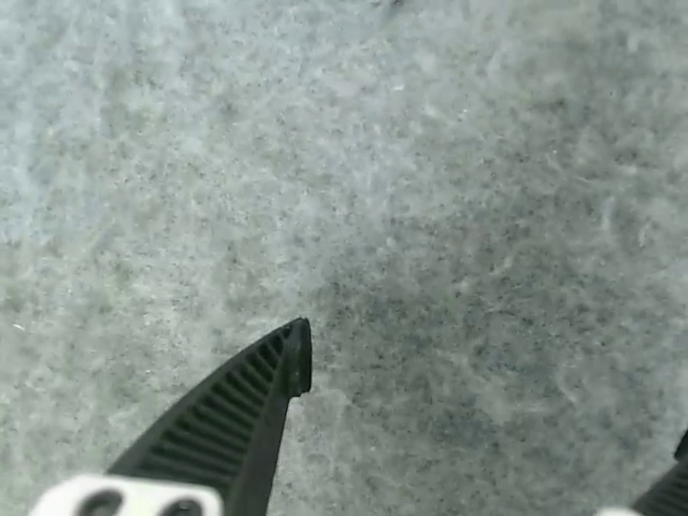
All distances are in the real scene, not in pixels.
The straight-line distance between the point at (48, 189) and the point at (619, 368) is 0.178 meters.
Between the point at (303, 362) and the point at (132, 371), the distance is 0.059 meters.
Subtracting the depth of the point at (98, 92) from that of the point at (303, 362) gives -0.038 meters.
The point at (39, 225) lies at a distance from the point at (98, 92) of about 0.046 meters.
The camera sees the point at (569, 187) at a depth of 0.141 meters.
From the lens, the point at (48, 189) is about 0.154 meters away.
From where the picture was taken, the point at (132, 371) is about 0.144 meters away.
